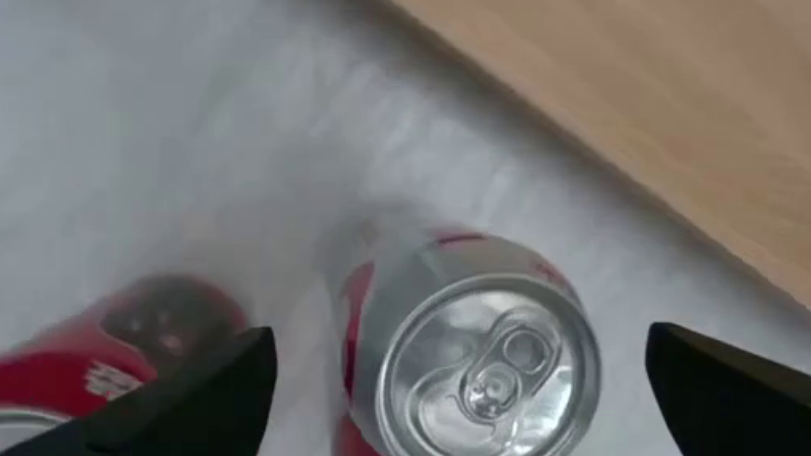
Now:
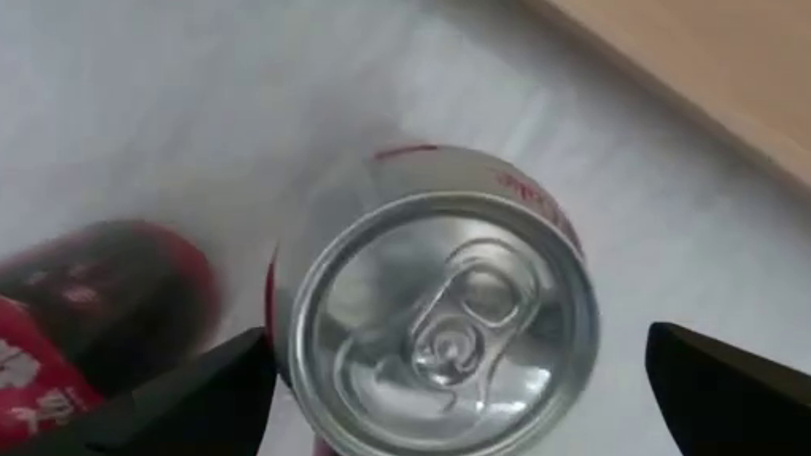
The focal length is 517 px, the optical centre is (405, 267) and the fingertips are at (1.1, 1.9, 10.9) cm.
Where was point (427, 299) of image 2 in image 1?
[480, 353]
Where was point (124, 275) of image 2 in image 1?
[194, 325]
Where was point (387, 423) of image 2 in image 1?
[442, 448]
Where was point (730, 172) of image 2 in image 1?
[687, 249]
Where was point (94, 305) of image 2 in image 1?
[182, 351]
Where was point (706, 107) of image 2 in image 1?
[667, 200]
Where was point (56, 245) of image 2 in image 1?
[133, 297]
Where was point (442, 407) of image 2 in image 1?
[485, 436]
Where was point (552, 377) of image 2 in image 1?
[567, 414]
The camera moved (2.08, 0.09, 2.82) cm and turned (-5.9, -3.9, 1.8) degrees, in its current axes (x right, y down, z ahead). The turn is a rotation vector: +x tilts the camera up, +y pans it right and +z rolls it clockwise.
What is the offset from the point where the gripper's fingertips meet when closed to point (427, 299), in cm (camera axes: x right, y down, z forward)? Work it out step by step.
Same point in image 1: (480, 353)
Lens distortion: small
With the camera's turn undone = (480, 353) rotated by (5.9, 3.9, -1.8) degrees = (517, 297)
Disparity in x = 517 - 427 = 90 px
Pixels from centre = 517 - 405 = 112 px
Depth = (focal length · move right - pixels from centre · move ahead) / disparity = (517 · 2.08 - 112 · 2.82) / 90 = (1075.36 - 315.84) / 90 = 759.52 / 90 = 8.4 cm
Right of the camera = (x - centre x) · depth / focal length = (427 - 405) · 8.4 / 517 = 0.4 cm
Down from the camera = (y - centre y) · depth / focal length = (299 - 267) · 8.4 / 517 = 0.5 cm
From the fingertips = (right, down, depth) - fingertips = (0.4, 0.5, 8.4) - (1.1, 1.9, 10.9) = (-0.7, -1.4, -2.5) cm
Between the fingers? no
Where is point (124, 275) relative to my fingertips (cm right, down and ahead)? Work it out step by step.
Same point in image 1: (194, 325)
Lens distortion: small
With the camera's turn undone = (194, 325) rotated by (5.9, 3.9, -1.8) degrees = (236, 277)
Disparity in x = 236 - 124 = 112 px
Pixels from centre = 236 - 405 = -169 px
Depth = (focal length · move right - pixels from centre · move ahead) / disparity = (517 · 2.08 - (-169) · 2.82) / 112 = (1075.36 - (-476.58)) / 112 = 1551.94 / 112 = 13.9 cm
Right of the camera = (x - centre x) · depth / focal length = (124 - 405) · 13.9 / 517 = -7.6 cm
Down from the camera = (y - centre y) · depth / focal length = (275 - 267) · 13.9 / 517 = 0.2 cm
From the fingertips = (right, down, depth) - fingertips = (-7.6, 0.2, 13.9) - (1.1, 1.9, 10.9) = (-8.7, -1.7, 3.0) cm
Between the fingers? no
